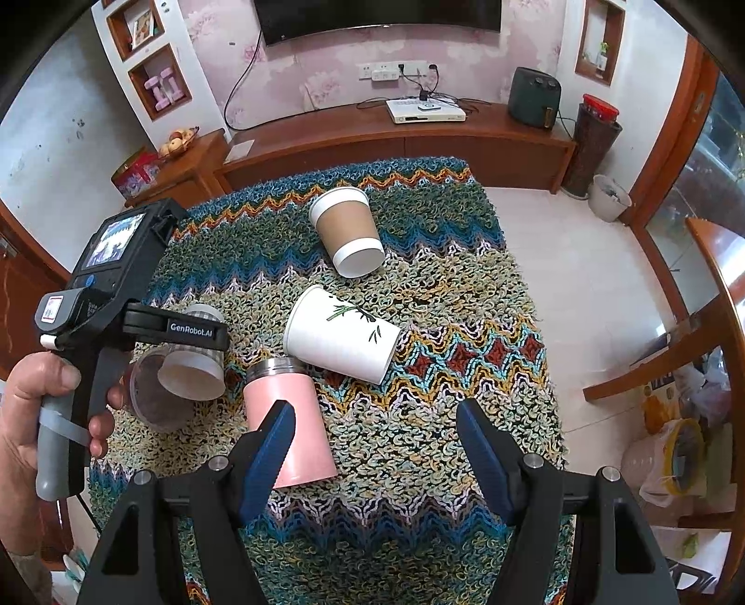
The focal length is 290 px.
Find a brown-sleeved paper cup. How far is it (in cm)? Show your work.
Location: (340, 213)
Edge pixels: (324, 244), (373, 219)
Size in pixels = √((373 − 324)² + (244 − 219)²) = 55 px
Physical size ≈ 5.7 cm
Depth = focal length × physical size ÷ size in pixels = 290 × 5.7 ÷ 55 = 30.1 cm
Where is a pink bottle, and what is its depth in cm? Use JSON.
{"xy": [275, 379], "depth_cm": 21.3}
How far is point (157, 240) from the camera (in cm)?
14.9
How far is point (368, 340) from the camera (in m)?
0.223
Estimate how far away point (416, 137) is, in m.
1.007
